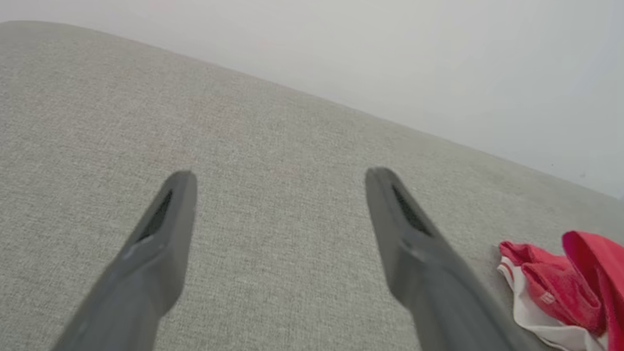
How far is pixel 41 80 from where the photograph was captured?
1.095 feet

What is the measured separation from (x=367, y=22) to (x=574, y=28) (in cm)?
30.5

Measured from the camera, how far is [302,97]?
18.05 inches

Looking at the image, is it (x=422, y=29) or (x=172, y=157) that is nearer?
(x=172, y=157)

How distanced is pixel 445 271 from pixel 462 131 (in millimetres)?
685

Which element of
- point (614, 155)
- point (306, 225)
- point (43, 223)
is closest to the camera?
point (43, 223)

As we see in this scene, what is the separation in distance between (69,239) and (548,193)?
45.1 cm

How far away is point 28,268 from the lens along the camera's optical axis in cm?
20.6

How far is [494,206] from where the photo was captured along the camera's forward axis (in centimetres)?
40.1

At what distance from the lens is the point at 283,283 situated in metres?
0.25

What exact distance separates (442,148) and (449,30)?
233mm

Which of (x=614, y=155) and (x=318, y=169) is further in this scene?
(x=614, y=155)

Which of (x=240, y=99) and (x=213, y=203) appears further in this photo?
(x=240, y=99)

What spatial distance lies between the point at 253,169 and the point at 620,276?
0.772 feet

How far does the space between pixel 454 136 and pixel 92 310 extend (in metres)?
0.71

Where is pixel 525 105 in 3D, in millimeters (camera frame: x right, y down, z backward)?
(346, -114, -693)

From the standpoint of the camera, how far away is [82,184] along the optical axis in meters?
0.26

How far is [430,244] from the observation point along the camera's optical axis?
78mm

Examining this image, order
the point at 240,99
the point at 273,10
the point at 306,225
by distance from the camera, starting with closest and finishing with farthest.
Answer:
the point at 306,225 → the point at 240,99 → the point at 273,10

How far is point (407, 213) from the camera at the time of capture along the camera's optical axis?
0.09 metres

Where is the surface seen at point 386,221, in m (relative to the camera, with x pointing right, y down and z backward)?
(0.015, 0.009, -0.088)

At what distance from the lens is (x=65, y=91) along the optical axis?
1.091 feet

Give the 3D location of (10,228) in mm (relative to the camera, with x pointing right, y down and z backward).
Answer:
(-159, 29, -218)
